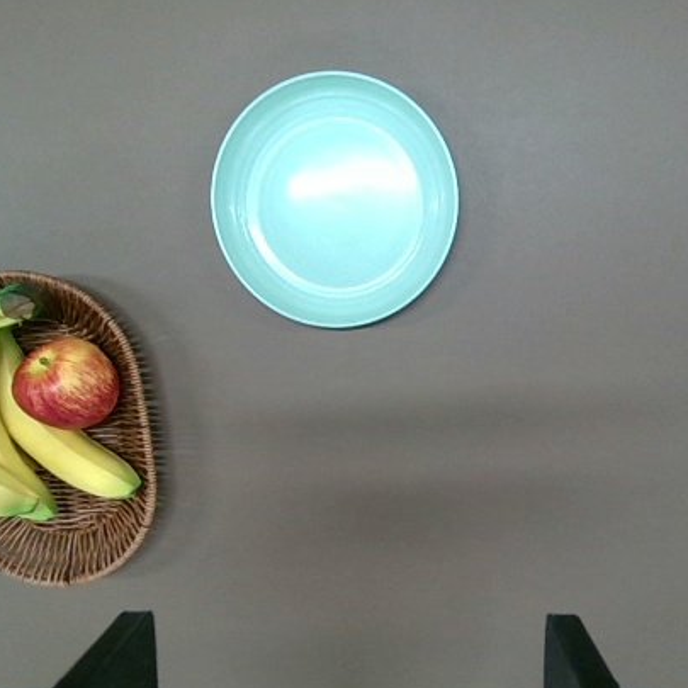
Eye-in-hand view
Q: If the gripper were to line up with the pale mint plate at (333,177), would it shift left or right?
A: Left
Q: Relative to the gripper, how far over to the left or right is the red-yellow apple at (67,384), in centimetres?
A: Left: 24.9 centimetres
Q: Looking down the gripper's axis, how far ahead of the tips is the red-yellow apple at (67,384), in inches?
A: 14.0 inches
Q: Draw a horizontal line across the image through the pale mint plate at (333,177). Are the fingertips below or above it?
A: Below
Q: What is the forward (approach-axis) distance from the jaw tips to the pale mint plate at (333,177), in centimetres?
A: 39.2 centimetres
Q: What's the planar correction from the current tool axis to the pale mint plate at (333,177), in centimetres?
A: Left: 4.0 centimetres; up: 19.4 centimetres
